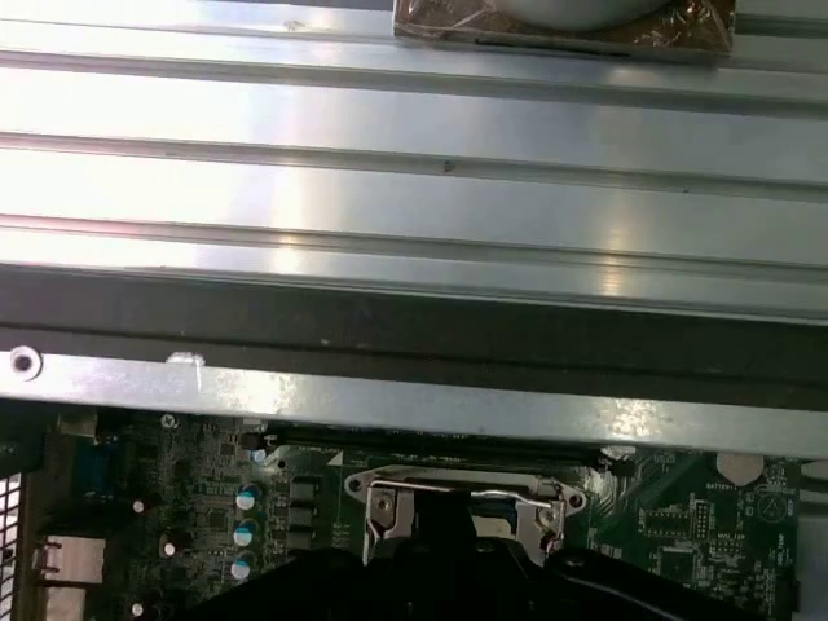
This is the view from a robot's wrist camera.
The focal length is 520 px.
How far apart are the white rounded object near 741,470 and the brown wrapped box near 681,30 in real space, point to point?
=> 19.7 cm
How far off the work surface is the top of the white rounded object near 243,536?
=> 3.2 cm
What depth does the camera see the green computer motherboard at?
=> 21.8 cm
